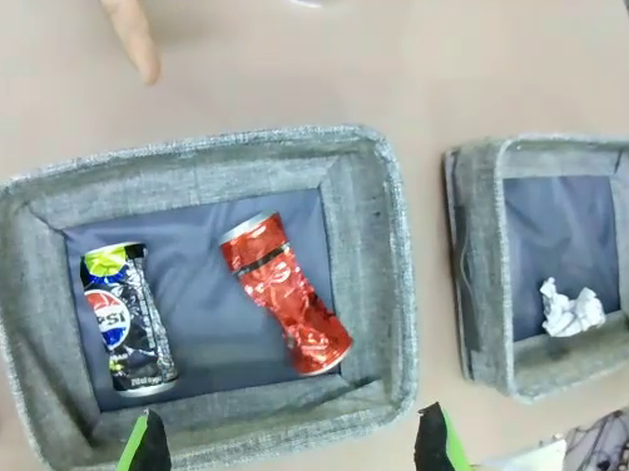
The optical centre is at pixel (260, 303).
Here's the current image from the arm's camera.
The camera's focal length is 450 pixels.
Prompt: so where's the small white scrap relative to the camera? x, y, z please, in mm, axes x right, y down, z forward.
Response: [303, 12, 383]

